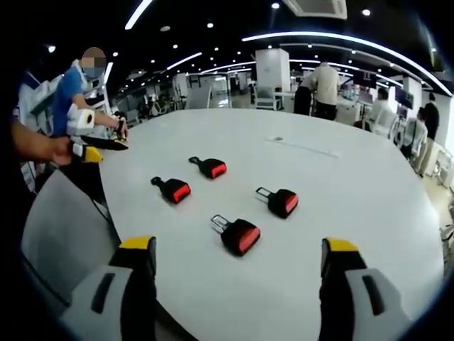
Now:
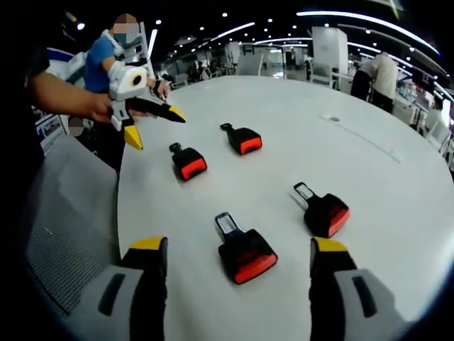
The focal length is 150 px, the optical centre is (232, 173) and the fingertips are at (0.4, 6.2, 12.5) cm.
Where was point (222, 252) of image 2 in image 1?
[222, 238]
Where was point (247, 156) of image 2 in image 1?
[217, 178]
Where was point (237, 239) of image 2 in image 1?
[230, 225]
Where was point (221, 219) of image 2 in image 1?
[215, 219]
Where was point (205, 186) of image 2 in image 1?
[192, 204]
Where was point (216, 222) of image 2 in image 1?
[213, 221]
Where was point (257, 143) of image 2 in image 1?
[222, 168]
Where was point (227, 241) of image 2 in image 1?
[224, 230]
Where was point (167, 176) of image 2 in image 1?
[158, 202]
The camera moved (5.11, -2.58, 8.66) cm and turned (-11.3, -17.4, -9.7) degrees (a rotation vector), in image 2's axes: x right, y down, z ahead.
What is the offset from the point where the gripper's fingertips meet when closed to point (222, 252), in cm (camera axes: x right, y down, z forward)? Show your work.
Same point in image 1: (222, 238)
Lens distortion: too large to triangulate
Depth by eye ≈ 13.5 cm
Right of the camera ≈ -1.0 cm
Down from the camera ≈ 7.8 cm
Offset = (right, down, depth) - fingertips = (-1.0, 7.8, 13.5) - (0.4, 6.2, 12.5) = (-1.4, 1.6, 1.0) cm
Between the fingers? maybe
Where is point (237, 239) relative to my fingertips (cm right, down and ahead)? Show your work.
Same point in image 1: (230, 225)
Lens distortion: small
Corrected for the turn = (230, 225) rotated by (11.3, 17.4, 9.7) degrees = (269, 198)
Shift in y = 198 - 239 = -41 px
Pixels from centre = 198 - 173 = 25 px
Depth = (focal length · move down - pixels from centre · move ahead) / shift = (150 · (-2.58) - 25 · 8.66) / (-41) = (-387 - 216.5) / (-41) = -603.5 / (-41) = 14.7 cm
Right of the camera ≈ 0.5 cm
Down from the camera ≈ 6.9 cm
Offset = (right, down, depth) - fingertips = (0.5, 6.9, 14.7) - (0.4, 6.2, 12.5) = (0.1, 0.7, 2.2) cm
Between the fingers? no
